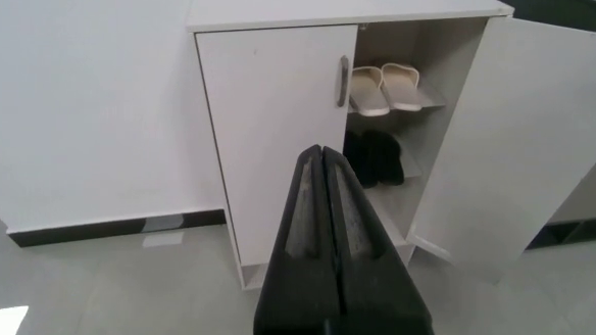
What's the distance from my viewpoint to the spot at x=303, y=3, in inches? approximately 22.7 inches
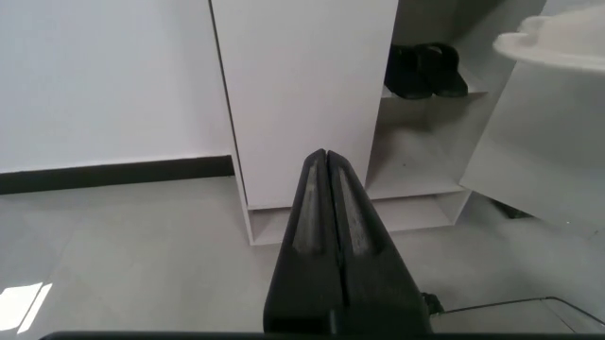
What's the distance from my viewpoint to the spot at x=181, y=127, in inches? approximately 32.5 inches
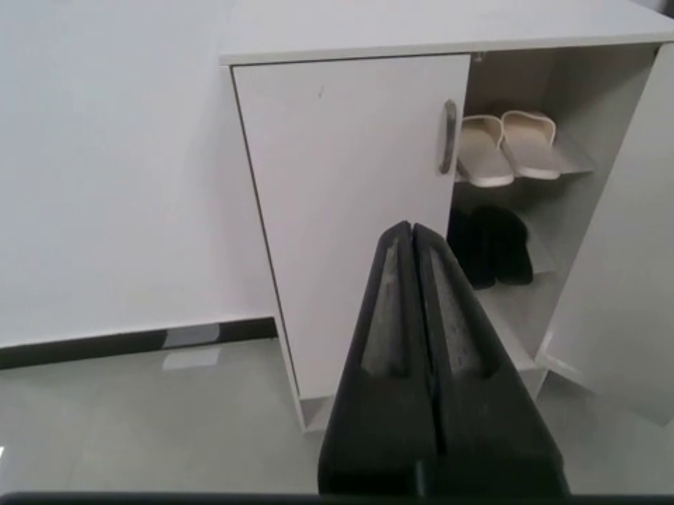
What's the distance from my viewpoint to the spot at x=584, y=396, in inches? approximately 41.2 inches
